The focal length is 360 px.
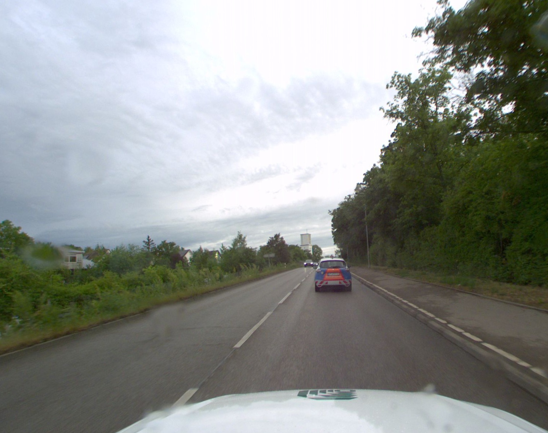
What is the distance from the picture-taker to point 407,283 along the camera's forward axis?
52.8 ft

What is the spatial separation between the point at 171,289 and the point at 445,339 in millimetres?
12383

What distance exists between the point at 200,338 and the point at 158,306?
211 inches

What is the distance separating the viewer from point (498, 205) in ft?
39.1

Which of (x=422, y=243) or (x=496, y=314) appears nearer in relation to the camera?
(x=496, y=314)

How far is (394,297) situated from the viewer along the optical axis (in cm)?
1137

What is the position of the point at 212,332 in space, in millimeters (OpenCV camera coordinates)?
(-1261, 2441, 7613)

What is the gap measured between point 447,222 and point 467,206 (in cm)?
250

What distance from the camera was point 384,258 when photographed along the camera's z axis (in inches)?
1477

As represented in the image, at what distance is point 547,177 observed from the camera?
10262mm

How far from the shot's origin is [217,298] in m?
15.3

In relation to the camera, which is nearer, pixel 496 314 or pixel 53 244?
pixel 496 314

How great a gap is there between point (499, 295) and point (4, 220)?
83.0m

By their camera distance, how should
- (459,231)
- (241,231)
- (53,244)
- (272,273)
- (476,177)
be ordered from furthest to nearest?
(53,244), (241,231), (272,273), (459,231), (476,177)

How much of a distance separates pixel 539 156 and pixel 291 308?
8.65 m

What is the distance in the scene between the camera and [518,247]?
35.6 feet

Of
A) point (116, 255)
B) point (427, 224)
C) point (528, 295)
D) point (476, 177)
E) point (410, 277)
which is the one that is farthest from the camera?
point (116, 255)

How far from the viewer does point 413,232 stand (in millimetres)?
25454

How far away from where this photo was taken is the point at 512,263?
11185 mm

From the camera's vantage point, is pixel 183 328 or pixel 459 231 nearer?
pixel 183 328

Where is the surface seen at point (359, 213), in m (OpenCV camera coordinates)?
(12.25, -0.46, 49.18)

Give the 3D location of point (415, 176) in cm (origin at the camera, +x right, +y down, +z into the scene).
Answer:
(792, -220, 1921)

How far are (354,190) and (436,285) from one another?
40688 millimetres
